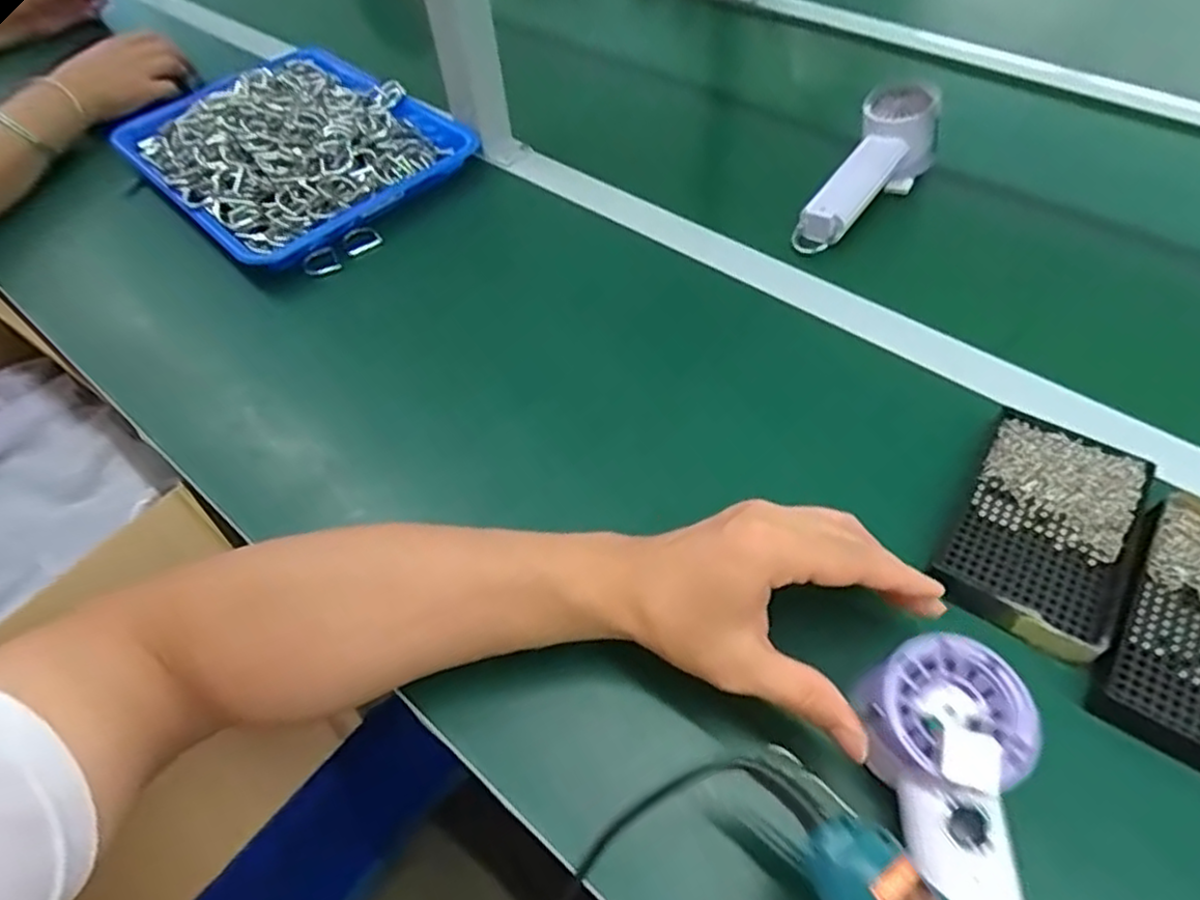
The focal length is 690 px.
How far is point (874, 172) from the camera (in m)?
0.591
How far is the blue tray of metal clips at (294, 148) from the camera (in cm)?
68.4
